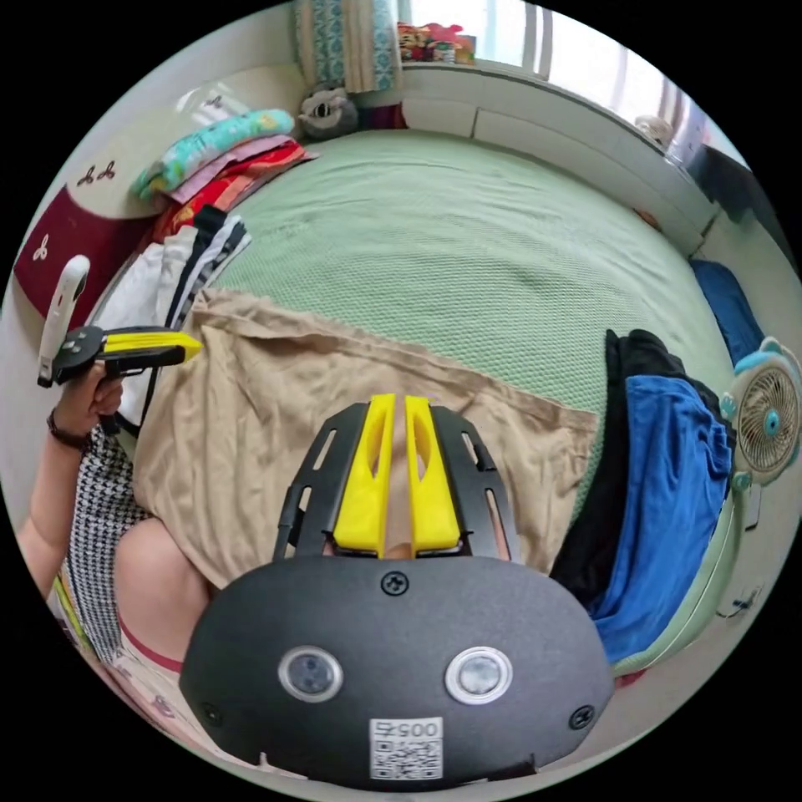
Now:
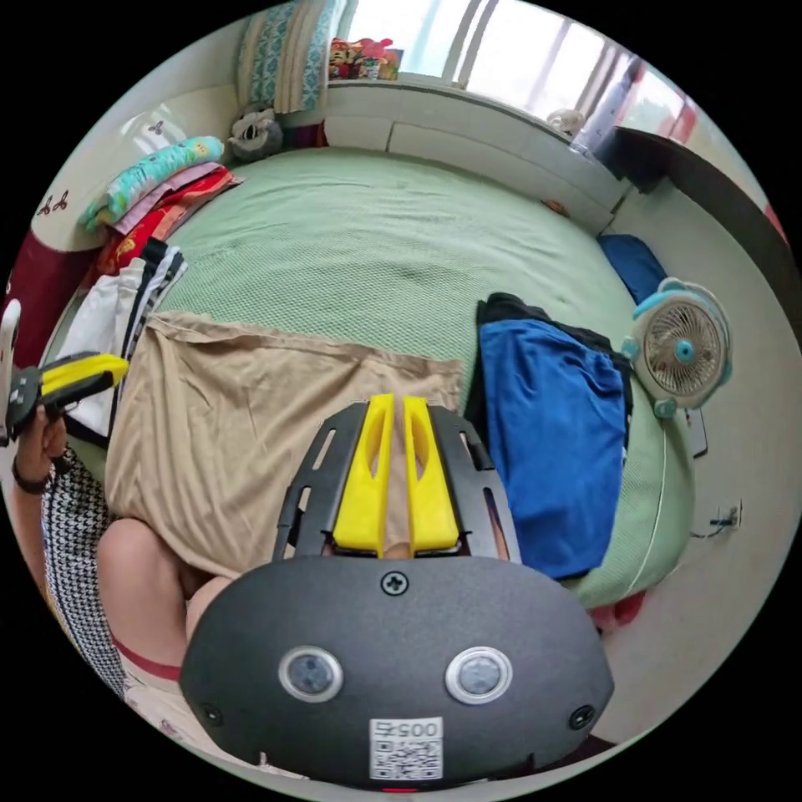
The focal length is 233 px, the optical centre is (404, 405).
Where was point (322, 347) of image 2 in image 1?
[421, 365]
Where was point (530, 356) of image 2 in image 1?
[683, 434]
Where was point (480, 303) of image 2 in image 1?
[610, 334]
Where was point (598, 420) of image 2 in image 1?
[705, 507]
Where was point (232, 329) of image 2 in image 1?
[301, 323]
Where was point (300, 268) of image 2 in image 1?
[391, 253]
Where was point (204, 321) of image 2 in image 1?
[263, 307]
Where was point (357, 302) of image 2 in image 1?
[468, 307]
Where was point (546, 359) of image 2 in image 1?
[690, 437]
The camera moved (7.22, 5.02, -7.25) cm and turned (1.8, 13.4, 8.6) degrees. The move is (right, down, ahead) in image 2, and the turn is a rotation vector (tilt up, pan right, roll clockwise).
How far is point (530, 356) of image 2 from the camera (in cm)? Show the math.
Match in image 1: (683, 434)
Lens distortion: too large to triangulate
Depth by eye ≈ 23.8 cm
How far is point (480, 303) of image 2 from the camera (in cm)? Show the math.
Match in image 1: (610, 334)
Lens distortion: too large to triangulate
Depth by eye ≈ 37.3 cm
